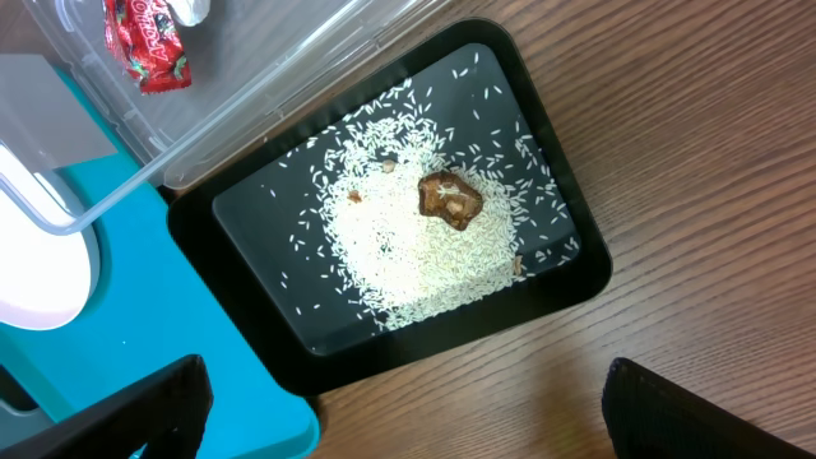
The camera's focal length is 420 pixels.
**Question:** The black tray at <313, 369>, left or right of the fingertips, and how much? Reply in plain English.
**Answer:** To line the gripper up with the black tray at <313, 369>, it needs to move 8.1 cm left.

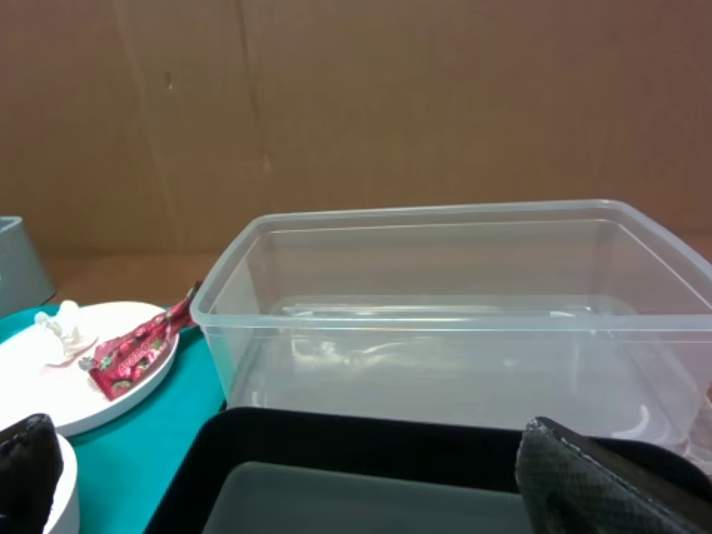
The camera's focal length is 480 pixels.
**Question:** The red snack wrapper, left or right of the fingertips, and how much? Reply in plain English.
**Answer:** To line the gripper up with the red snack wrapper, it needs to move 13.3 cm left.

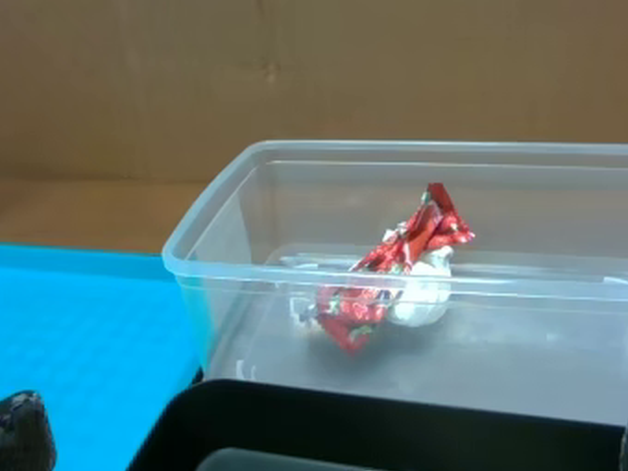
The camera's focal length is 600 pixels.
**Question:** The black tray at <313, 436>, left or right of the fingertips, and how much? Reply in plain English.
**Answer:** To line the gripper up with the black tray, it needs to move 1.2 cm left.

